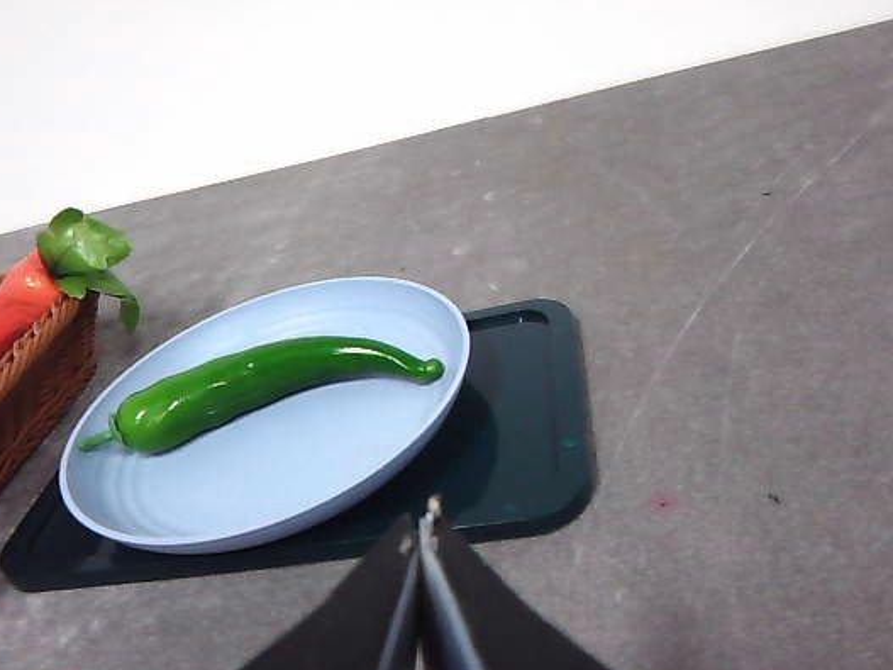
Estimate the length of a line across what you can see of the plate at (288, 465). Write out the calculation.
Actual size ≈ 19.0 cm
Edge pixels: (72, 510), (464, 324)
Size in the image = √((464 - 72)² + (510 - 324)²) = 434 px
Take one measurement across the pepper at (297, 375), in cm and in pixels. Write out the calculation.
Actual size ≈ 14.6 cm
Edge pixels: (108, 425), (400, 349)
Size in the image = √((400 - 108)² + (425 - 349)²) = 302 px
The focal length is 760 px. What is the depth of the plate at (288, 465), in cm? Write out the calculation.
Depth = focal length · actual size / size in the image = 760 · 19.0 / 434 = 33.3 cm
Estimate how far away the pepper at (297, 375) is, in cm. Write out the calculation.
Depth = focal length · actual size / size in the image = 760 · 14.6 / 302 = 36.7 cm
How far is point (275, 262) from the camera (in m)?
0.567
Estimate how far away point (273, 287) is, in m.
0.532
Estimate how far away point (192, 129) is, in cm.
73.7
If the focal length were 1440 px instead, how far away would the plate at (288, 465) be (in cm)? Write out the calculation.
Depth = focal length · actual size / size in the image = 1440 · 19.0 / 434 = 63.0 cm
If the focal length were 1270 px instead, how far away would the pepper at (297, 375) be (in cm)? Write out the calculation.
Depth = focal length · actual size / size in the image = 1270 · 14.6 / 302 = 61.4 cm
